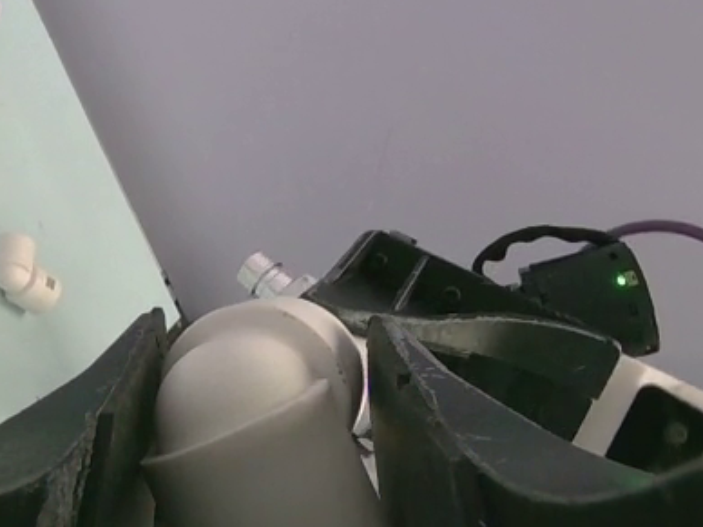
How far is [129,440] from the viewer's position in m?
0.102

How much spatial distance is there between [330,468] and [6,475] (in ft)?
0.181

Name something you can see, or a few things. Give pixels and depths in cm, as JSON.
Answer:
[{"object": "loose white elbow connector", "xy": [24, 270], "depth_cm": 55.2}]

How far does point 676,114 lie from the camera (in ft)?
2.489

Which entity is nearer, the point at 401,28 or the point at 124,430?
the point at 124,430

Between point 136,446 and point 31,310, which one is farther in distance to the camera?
point 31,310

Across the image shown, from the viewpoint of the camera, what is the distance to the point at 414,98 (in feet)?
2.563

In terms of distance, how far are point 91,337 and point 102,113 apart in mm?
305

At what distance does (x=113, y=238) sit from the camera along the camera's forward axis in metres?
0.751

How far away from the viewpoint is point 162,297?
815 millimetres

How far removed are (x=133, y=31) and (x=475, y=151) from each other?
41.3 centimetres

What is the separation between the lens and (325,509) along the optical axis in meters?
0.110

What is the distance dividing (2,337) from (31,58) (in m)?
0.313

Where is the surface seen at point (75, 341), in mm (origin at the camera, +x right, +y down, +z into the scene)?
(-256, 72, 636)

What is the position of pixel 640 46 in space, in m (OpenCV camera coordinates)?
(0.291, -0.221, 0.740)

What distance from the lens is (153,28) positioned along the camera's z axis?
2.579ft

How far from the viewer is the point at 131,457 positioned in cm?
10.4

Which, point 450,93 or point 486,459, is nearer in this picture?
point 486,459
